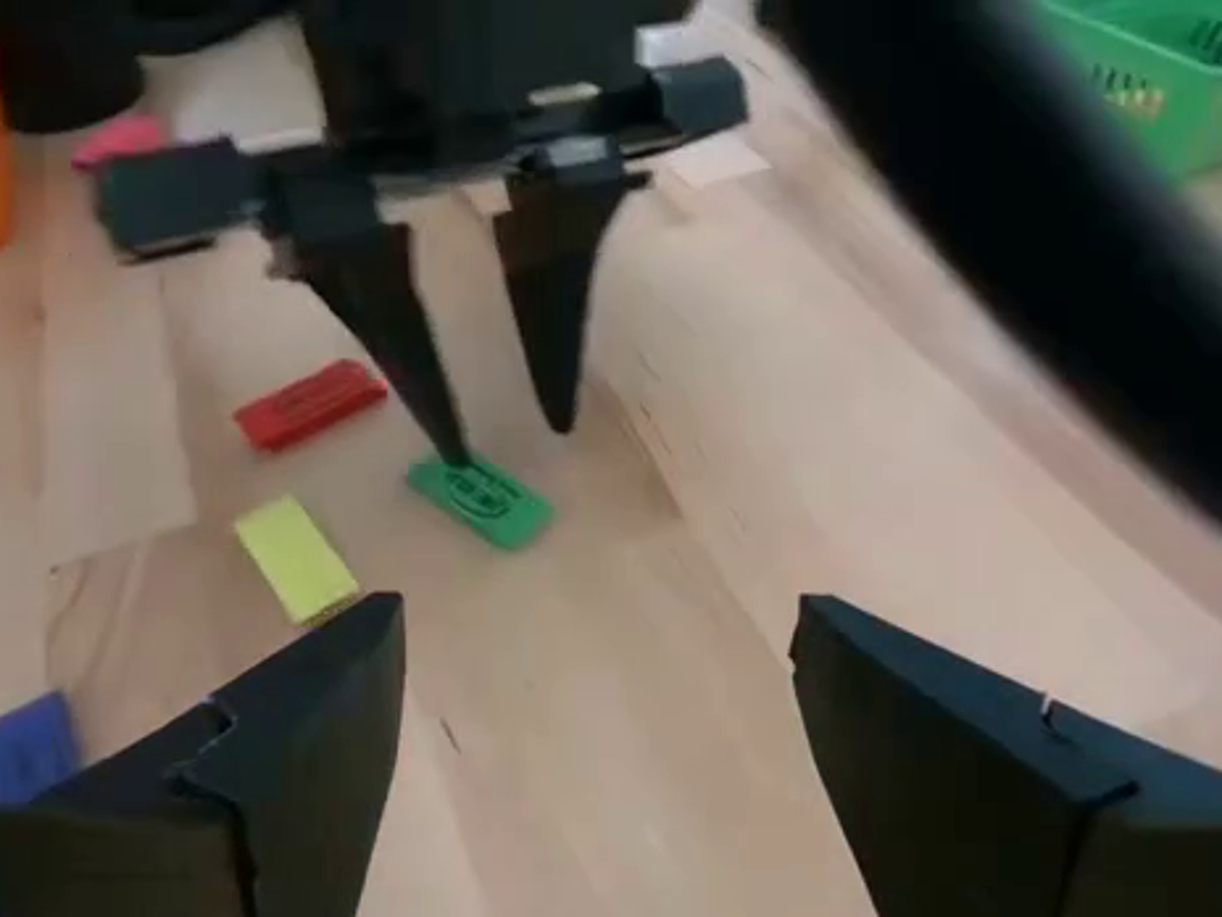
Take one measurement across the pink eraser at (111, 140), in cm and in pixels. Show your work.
Real size ~ 4.4 cm
Edge pixels: (74, 150), (161, 127)
Apparent size = sqrt((161 - 74)**2 + (150 - 127)**2) = 90 px
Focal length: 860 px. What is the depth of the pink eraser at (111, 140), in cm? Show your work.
Distance from the camera = focal length * real size / apparent size = 860 * 4.4 / 90 = 42.0 cm
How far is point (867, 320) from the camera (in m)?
0.316
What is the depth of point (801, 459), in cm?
27.2
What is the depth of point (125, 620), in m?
0.245
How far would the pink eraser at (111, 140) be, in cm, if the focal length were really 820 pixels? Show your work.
Distance from the camera = focal length * real size / apparent size = 820 * 4.4 / 90 = 40.1 cm
